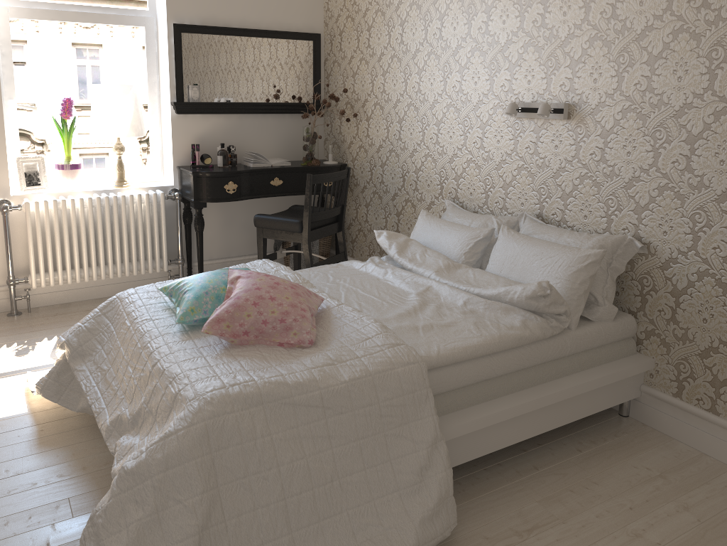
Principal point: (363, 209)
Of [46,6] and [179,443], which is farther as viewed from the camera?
[46,6]

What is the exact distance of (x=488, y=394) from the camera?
2112 mm

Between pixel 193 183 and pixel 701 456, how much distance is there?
298 cm

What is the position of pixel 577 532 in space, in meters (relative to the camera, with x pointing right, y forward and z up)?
(0.64, 1.88, -0.97)

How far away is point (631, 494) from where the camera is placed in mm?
2071

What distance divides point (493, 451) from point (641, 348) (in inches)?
32.7

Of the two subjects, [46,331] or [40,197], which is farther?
[40,197]

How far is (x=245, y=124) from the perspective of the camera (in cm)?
436

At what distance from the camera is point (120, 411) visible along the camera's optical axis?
6.53 ft

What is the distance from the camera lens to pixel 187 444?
60.8 inches

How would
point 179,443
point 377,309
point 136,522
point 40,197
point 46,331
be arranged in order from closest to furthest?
point 136,522
point 179,443
point 377,309
point 46,331
point 40,197

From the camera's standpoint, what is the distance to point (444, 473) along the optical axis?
1808mm

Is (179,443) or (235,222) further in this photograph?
(235,222)

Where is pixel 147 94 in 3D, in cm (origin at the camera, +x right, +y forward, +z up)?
(-146, 423, 78)

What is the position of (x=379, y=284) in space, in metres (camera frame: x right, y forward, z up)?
(0.07, 2.73, -0.33)

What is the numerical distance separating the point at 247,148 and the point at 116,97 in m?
0.93

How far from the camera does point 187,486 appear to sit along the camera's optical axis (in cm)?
150

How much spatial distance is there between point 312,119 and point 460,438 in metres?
3.03

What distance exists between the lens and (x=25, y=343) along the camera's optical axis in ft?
10.8

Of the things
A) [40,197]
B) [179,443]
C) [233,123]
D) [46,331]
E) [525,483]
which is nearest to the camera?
[179,443]

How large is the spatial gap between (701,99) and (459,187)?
54.3 inches

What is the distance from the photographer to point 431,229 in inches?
123

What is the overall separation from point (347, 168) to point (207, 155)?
0.97 m
